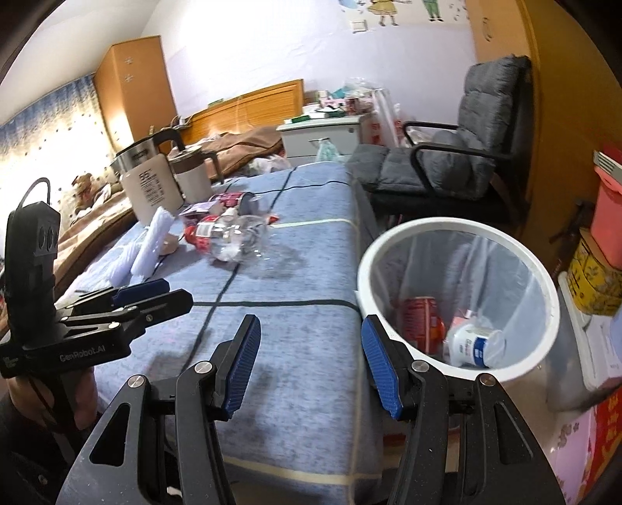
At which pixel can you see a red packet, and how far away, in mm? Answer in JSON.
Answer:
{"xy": [421, 322], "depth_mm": 295}

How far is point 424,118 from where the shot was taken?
1.052 meters

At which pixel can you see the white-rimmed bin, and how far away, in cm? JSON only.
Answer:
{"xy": [446, 224], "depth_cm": 29.6}

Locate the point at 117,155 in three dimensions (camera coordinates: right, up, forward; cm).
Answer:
(-47.6, 26.2, 40.8)

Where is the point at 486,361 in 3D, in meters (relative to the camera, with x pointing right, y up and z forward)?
(0.210, -0.119, 0.207)

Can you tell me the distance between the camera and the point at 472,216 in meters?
0.531

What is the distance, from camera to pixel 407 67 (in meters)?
0.907

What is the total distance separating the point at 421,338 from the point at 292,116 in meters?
1.443

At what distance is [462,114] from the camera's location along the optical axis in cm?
60.3

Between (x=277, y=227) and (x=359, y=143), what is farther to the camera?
(x=359, y=143)

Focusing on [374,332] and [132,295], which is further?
[132,295]

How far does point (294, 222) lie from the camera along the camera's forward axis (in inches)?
14.17

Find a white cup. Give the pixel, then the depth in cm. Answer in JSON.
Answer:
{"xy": [476, 343], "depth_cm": 22.4}

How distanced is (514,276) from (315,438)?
0.311 metres

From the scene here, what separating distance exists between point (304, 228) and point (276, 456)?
284mm

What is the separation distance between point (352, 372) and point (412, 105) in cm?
140.3

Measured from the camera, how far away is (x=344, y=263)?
0.270 meters

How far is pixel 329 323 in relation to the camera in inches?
8.17

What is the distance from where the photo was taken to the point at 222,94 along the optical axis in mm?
1497

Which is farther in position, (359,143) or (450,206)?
(359,143)
